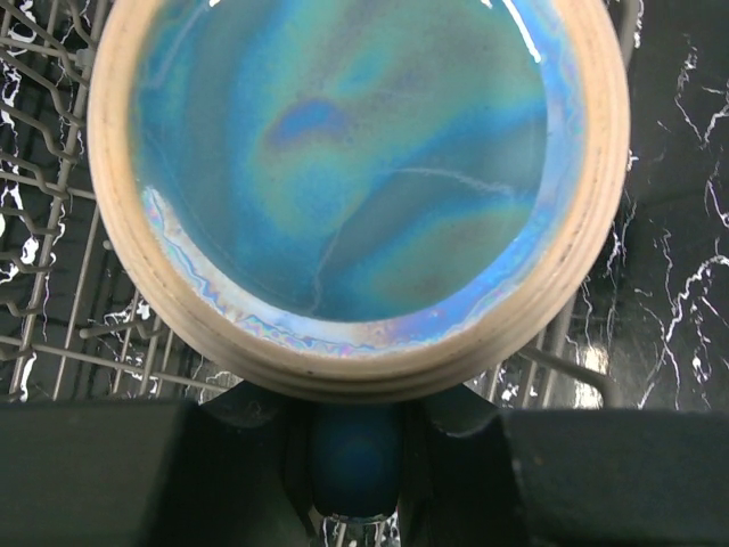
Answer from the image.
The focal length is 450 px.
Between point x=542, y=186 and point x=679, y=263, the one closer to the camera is point x=542, y=186.
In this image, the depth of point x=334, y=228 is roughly 7.8 centimeters.
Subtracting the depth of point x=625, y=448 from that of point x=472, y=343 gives 3.7 centimeters.
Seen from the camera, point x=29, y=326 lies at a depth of 33.6 centimeters.
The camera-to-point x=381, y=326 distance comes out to 7.4 centimeters.
